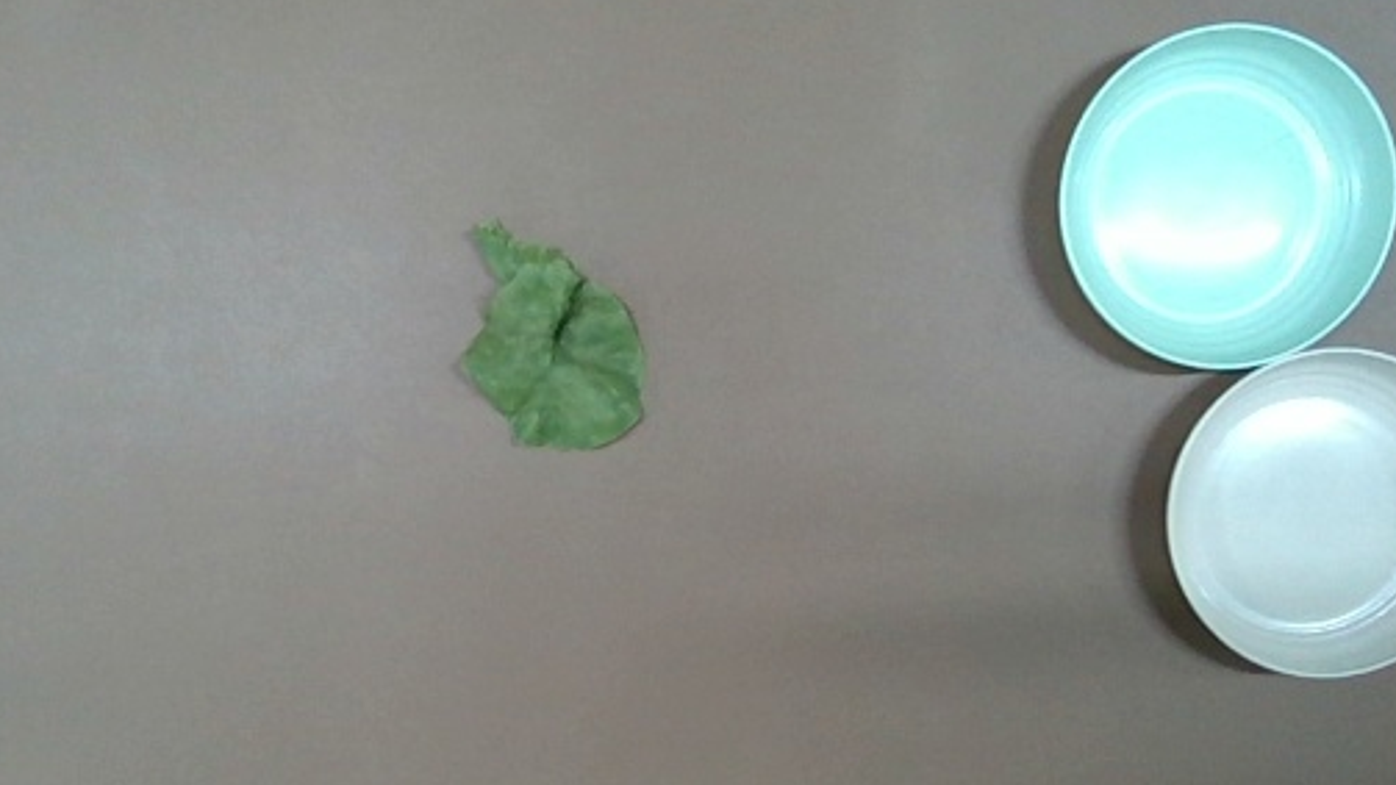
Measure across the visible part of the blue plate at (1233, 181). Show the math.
Physical span ≈ 19.8 cm
Opposite edges: (1229, 26), (1229, 367)
Span in the image = 367 − 26 = 341 px
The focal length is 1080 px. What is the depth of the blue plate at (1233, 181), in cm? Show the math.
Depth = focal length × physical span / span in the image = 1080 × 19.8 / 341 = 62.7 cm
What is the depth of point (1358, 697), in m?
0.668
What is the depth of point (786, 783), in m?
0.672
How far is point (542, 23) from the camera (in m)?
0.637
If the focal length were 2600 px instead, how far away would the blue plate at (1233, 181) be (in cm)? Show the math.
Depth = focal length × physical span / span in the image = 2600 × 19.8 / 341 = 151.0 cm
